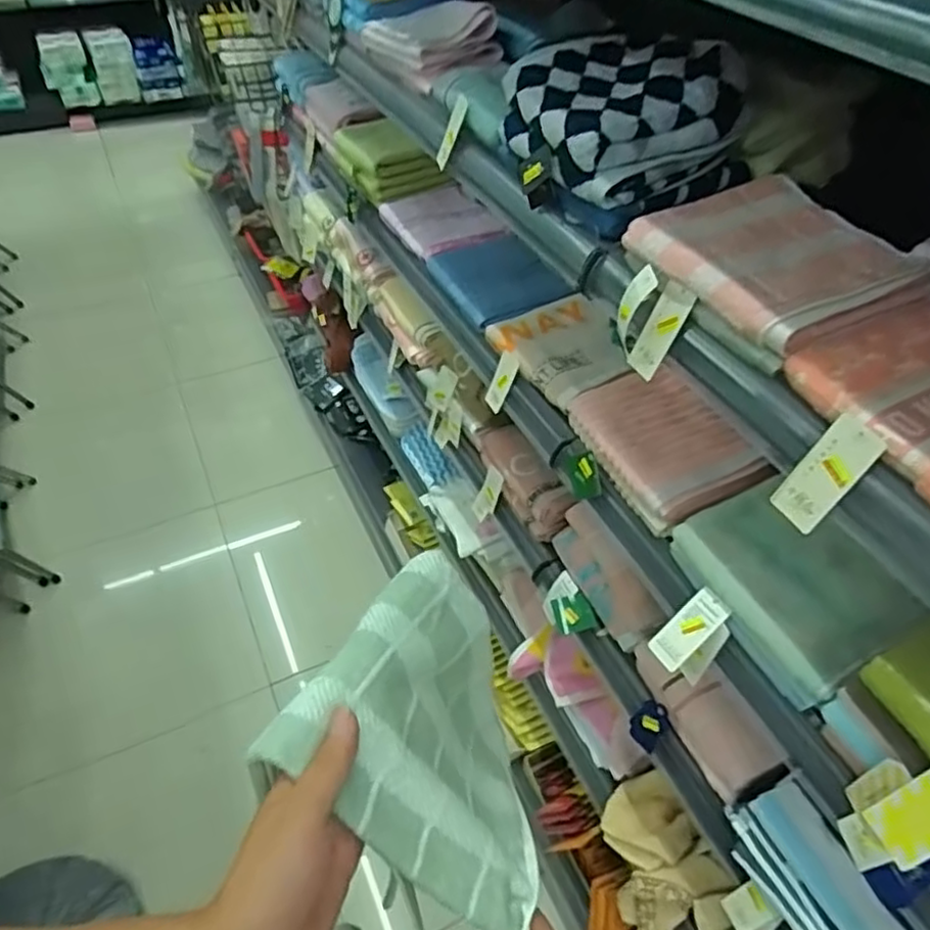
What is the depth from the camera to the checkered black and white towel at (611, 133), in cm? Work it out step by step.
Edge pixels: (502, 123), (741, 122)
Real size across the line of sight ≈ 22.4 cm
Size in the image = √((741 − 502)² + (123 − 122)²) = 239 px
Focal length ≈ 680 px
Depth = focal length × real size / size in the image = 680 × 22.4 / 239 = 63.7 cm
